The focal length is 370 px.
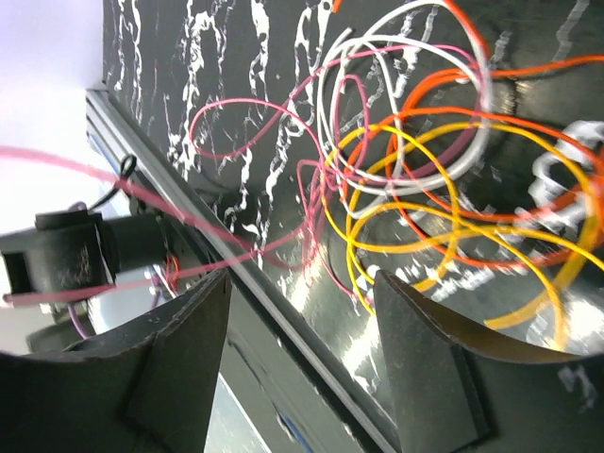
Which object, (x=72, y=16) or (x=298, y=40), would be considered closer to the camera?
(x=298, y=40)

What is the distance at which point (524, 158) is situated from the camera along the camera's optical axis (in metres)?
0.155

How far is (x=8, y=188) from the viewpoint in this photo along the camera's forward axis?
0.591 metres

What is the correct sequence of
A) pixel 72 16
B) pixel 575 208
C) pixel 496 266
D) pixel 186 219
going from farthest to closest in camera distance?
pixel 72 16
pixel 186 219
pixel 496 266
pixel 575 208

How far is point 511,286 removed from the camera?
169 millimetres

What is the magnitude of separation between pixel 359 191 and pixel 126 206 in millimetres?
393

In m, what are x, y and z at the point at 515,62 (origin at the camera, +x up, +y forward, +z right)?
(0.069, 0.151, 0.087)

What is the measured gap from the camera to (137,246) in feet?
1.275

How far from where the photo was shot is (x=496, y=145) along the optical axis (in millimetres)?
162

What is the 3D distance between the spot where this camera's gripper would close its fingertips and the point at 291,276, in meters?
0.139

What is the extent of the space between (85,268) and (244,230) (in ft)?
0.515

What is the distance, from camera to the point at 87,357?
0.207ft

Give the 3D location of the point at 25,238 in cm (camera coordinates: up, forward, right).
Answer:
(-0.7, 32.0, -24.5)

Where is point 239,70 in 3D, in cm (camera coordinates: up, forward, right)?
(12.4, 28.5, -5.1)

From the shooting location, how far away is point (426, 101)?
0.182m

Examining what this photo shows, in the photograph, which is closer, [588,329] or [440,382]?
[440,382]

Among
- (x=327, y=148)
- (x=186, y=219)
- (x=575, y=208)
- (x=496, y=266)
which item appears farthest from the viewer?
(x=186, y=219)

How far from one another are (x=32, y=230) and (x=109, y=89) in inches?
10.15

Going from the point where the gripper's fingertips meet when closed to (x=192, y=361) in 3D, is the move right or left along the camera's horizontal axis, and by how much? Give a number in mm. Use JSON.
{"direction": "left", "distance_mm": 29}

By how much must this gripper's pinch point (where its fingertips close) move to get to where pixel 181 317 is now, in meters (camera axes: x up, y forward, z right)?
(-0.003, -0.054, -0.030)

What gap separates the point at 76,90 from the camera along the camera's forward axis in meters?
0.557

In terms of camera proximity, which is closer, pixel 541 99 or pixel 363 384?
pixel 541 99

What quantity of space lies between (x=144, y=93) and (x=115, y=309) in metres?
0.437

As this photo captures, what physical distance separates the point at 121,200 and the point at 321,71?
0.403 metres

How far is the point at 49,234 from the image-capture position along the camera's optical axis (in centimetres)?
32.4

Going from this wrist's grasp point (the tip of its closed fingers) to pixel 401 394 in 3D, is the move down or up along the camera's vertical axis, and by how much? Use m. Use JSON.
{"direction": "down", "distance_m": 0.030}

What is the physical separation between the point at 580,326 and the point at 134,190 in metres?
0.463
